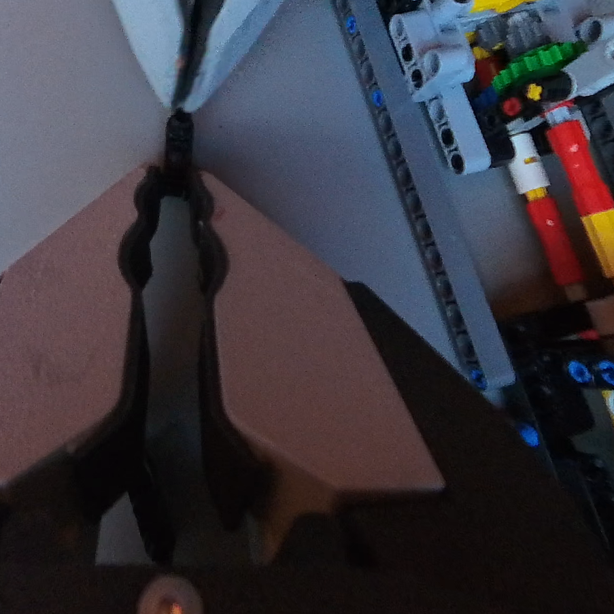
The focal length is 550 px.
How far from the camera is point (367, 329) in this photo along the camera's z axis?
9.2 cm

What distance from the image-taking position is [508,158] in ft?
0.547

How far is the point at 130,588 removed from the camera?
5.3 centimetres

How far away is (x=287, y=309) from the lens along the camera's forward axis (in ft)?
0.304

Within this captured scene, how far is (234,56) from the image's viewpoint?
0.122m

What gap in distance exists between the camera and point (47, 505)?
0.064 meters

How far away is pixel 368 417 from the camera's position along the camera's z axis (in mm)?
79

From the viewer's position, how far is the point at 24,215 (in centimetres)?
13.2

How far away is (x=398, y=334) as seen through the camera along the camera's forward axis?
0.302 feet

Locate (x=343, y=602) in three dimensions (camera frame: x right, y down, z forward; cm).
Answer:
(0.2, 2.6, 5.7)
